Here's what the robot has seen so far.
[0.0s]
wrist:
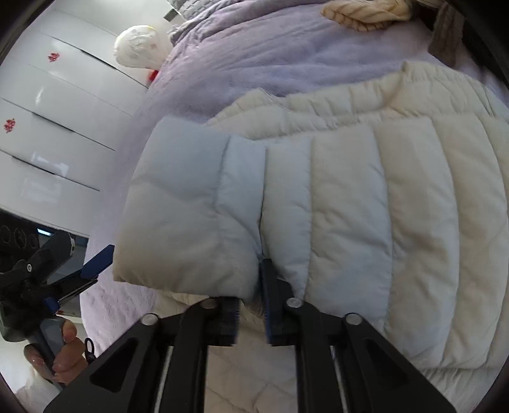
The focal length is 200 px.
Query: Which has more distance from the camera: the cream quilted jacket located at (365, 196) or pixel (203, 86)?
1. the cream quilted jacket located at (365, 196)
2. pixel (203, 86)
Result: 2
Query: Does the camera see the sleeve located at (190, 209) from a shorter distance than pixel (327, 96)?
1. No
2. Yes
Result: 2
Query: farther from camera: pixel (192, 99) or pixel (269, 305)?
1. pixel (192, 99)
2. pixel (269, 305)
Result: 1
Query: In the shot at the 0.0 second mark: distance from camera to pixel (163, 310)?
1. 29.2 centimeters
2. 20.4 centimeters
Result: 2
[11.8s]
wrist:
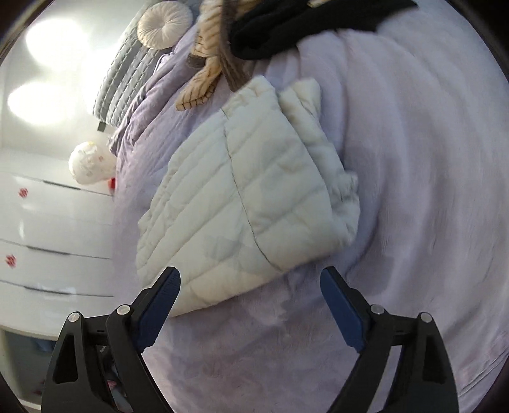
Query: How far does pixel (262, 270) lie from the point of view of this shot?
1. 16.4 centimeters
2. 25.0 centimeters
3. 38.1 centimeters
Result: 1
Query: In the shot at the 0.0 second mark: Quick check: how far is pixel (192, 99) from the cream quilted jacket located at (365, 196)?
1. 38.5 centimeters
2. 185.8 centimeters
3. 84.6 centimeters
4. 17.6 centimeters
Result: 1
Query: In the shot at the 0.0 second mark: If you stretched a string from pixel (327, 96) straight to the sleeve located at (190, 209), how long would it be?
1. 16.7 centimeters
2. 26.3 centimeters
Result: 1
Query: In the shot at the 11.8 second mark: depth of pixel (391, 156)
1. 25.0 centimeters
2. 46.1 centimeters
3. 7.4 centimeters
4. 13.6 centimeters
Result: 4
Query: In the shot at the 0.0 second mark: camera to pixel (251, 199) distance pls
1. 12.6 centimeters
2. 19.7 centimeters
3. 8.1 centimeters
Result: 1
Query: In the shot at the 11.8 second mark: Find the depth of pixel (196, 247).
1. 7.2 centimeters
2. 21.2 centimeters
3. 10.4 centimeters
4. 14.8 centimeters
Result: 2
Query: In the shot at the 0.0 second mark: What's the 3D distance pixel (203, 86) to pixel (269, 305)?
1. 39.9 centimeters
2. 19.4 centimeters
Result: 1
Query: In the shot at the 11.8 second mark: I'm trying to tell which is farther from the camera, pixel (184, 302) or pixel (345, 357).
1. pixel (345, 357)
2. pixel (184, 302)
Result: 2
